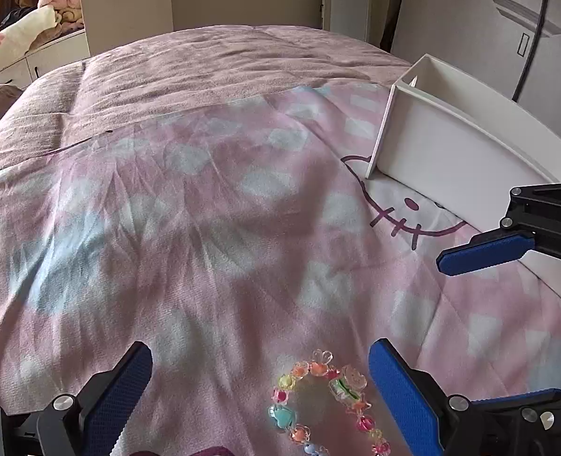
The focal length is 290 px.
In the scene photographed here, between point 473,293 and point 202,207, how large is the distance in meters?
0.225

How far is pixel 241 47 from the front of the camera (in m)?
0.503

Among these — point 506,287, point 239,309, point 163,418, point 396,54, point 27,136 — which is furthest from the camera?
point 396,54

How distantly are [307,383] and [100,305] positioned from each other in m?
0.130

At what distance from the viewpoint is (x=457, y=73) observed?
0.273m

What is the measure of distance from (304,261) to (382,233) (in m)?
0.073

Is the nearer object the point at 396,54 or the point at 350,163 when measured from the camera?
the point at 350,163

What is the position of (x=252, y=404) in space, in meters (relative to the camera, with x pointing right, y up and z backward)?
(-0.013, -0.092, -0.131)

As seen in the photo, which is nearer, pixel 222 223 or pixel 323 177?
pixel 222 223

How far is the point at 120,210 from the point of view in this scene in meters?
0.190

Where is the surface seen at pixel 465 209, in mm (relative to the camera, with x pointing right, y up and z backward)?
(177, 23, -238)

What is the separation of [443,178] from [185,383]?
258 mm

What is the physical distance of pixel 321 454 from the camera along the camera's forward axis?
0.384 ft

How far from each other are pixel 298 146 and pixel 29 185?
264 millimetres

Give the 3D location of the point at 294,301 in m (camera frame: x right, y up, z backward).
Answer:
(0.009, -0.046, -0.177)

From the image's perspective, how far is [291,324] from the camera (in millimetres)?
167

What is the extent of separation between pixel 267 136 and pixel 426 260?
0.184m

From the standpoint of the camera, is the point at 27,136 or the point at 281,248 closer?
the point at 281,248

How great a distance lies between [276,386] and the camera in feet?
0.461

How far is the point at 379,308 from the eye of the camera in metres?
0.186

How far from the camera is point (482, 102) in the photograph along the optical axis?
275mm

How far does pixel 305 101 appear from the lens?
1.097 feet

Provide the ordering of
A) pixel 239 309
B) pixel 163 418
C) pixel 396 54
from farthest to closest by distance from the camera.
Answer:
pixel 396 54, pixel 239 309, pixel 163 418
